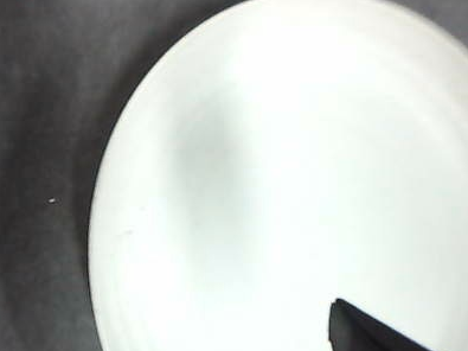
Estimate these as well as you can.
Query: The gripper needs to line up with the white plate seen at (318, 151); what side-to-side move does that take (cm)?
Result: Right by 6.7 cm.
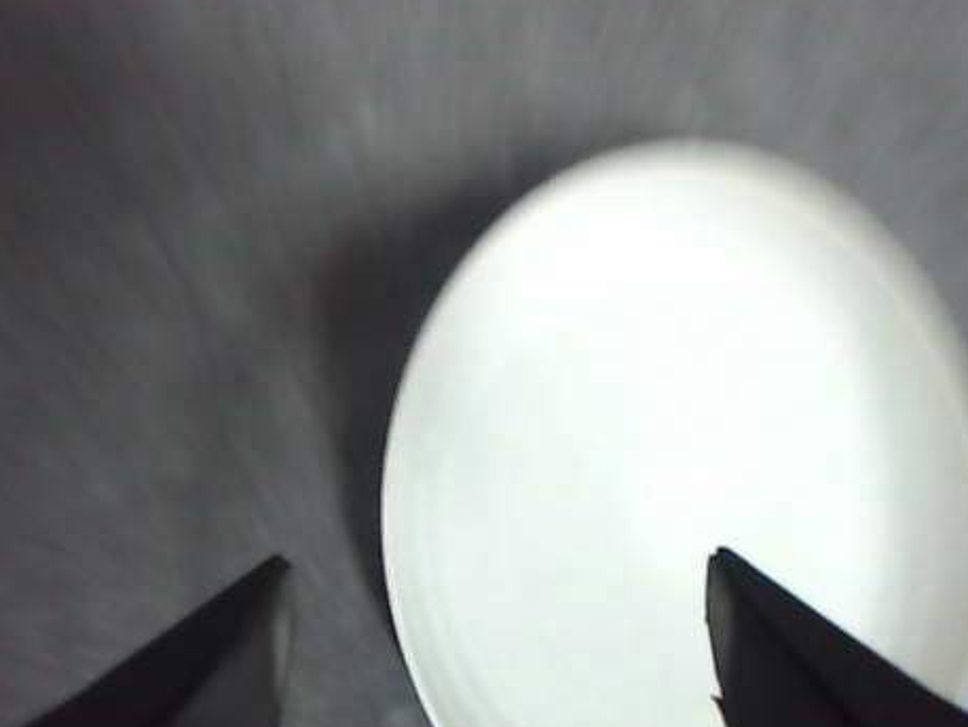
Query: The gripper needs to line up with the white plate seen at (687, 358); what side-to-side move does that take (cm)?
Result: Right by 5.5 cm.
